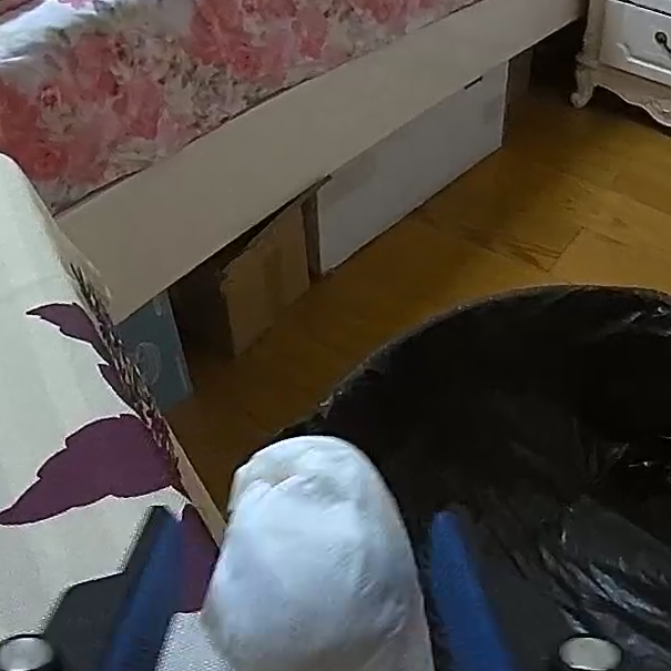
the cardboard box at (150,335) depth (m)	0.884
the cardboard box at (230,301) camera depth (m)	0.973
